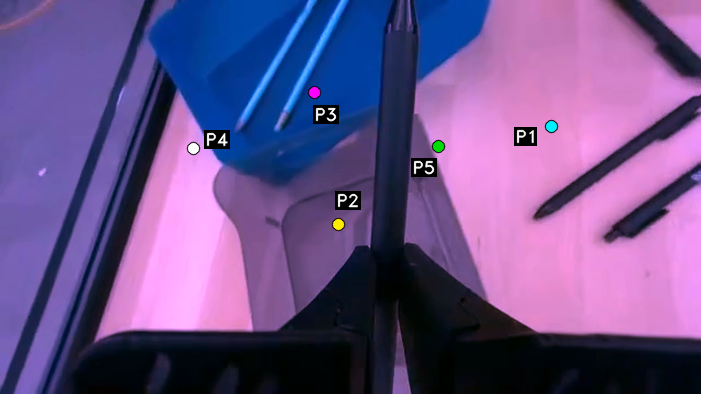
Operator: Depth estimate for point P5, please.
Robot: 0.285 m
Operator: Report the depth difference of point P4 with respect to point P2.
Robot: 0.065 m
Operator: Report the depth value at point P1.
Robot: 0.267 m
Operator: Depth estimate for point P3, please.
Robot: 0.331 m
